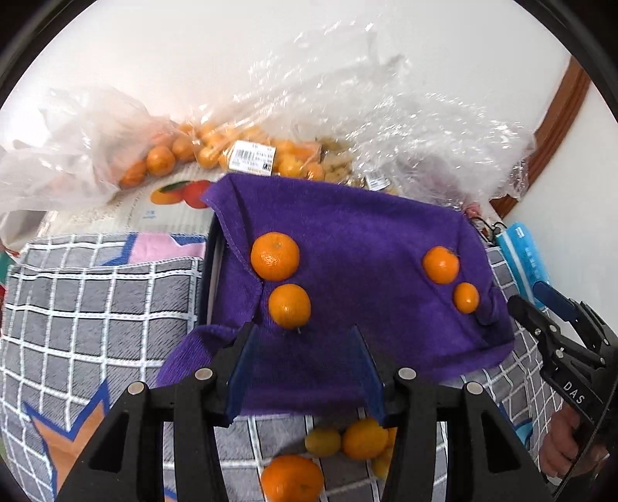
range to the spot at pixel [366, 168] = 26 cm.
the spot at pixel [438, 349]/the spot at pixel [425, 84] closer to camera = The spot at pixel [438, 349].
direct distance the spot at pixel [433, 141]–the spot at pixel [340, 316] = 24 cm.
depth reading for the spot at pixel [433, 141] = 23 cm.
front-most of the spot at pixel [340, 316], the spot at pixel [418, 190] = The spot at pixel [340, 316].
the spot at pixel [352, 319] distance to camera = 20 cm.
